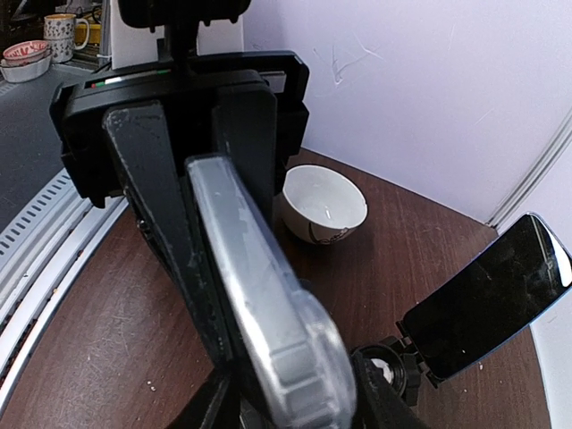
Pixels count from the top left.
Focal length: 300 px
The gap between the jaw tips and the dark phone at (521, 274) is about 15.4 cm.
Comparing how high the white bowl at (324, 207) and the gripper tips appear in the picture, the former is higher.
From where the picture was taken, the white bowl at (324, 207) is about 42.7 cm away.
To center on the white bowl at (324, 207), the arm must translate right.
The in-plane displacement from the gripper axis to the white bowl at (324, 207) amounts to 4.6 cm to the right and 7.8 cm down.
